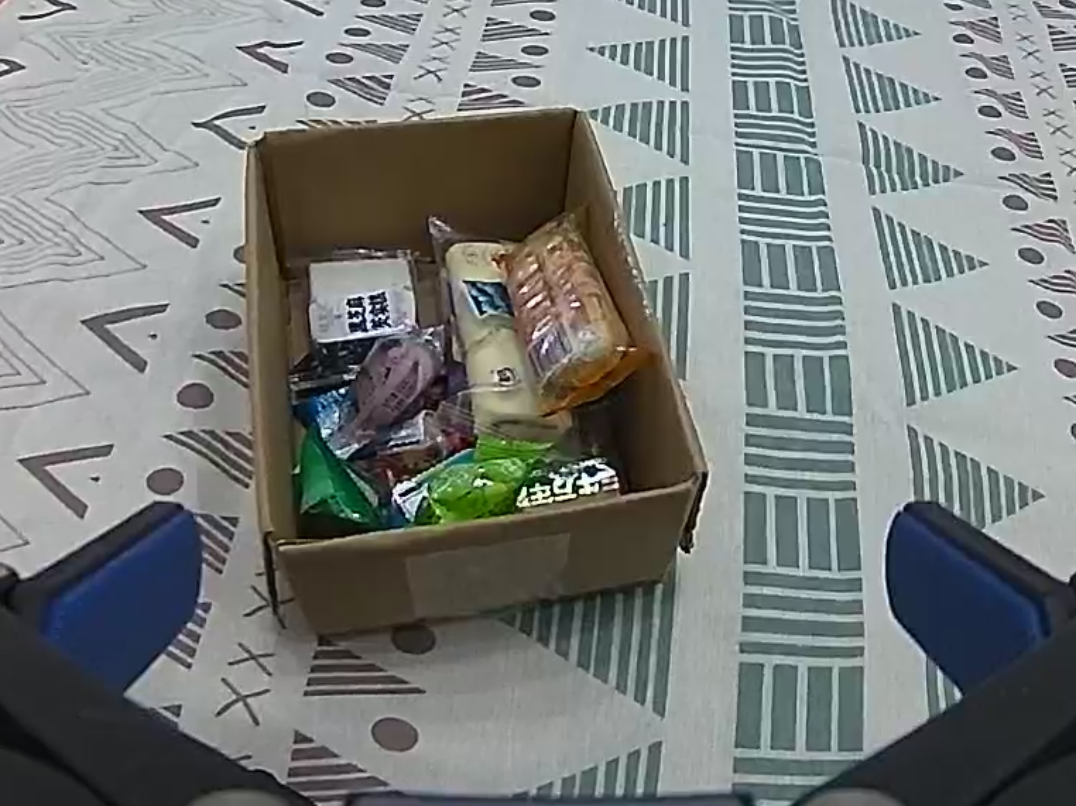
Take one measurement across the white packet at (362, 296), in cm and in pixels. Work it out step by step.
Physical size ≈ 4.9 cm
Edge pixels: (307, 301), (414, 292)
Size in the image = sqrt((414 - 307)^2 + (301 - 292)^2) = 107 px
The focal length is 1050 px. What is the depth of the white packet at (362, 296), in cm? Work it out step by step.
Distance from the camera = focal length * physical size / size in the image = 1050 * 4.9 / 107 = 48.1 cm
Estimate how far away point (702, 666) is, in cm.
39.9
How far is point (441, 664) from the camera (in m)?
0.390
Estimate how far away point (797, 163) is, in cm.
62.3
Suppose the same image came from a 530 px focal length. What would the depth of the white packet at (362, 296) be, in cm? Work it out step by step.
Distance from the camera = focal length * physical size / size in the image = 530 * 4.9 / 107 = 24.3 cm
